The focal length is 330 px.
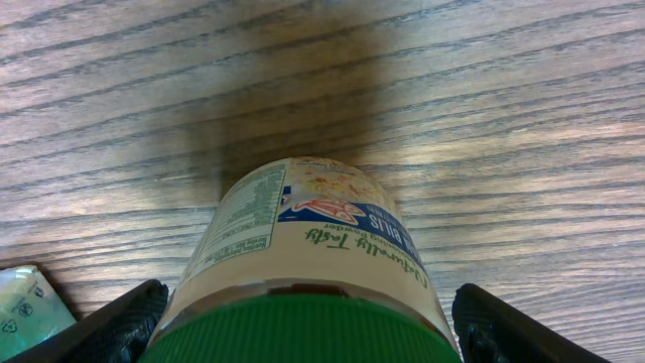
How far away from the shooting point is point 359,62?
0.10 meters

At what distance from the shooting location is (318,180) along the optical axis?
92mm

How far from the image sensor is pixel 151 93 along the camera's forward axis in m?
0.10

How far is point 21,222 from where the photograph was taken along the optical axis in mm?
118

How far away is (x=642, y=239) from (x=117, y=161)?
19.6cm

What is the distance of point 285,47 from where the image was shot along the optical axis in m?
0.09

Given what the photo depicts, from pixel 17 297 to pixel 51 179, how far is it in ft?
0.14

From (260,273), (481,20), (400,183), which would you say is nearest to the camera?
(260,273)

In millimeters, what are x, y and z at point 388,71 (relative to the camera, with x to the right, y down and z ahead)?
(20, -32, 97)

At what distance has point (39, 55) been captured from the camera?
0.306 feet

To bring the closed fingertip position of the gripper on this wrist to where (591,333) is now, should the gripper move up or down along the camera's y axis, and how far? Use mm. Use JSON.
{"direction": "down", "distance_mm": 36}

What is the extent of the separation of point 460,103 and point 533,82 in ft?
0.07

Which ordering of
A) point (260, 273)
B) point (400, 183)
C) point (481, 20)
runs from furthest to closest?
1. point (400, 183)
2. point (481, 20)
3. point (260, 273)

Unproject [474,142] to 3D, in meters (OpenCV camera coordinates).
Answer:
(0.051, -0.012, 0.107)

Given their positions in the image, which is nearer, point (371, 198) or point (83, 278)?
point (371, 198)

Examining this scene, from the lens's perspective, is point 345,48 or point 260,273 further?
point 345,48

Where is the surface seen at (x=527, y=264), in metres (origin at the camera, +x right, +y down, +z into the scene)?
(0.084, 0.034, 0.131)

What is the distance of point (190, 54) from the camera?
0.09m

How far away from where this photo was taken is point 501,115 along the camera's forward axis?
0.339 feet

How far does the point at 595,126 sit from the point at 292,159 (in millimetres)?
99

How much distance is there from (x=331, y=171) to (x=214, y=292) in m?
0.05

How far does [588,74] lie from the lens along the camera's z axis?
0.323 ft

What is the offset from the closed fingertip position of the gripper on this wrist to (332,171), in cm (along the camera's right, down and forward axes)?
(0.4, -3.7, 0.5)

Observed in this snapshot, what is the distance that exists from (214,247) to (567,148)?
0.381ft

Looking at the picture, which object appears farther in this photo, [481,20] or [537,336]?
[481,20]

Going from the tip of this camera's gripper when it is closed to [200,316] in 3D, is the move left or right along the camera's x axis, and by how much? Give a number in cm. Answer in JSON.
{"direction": "left", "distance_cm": 2.2}

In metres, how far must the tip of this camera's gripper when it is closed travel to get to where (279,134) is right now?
0.05
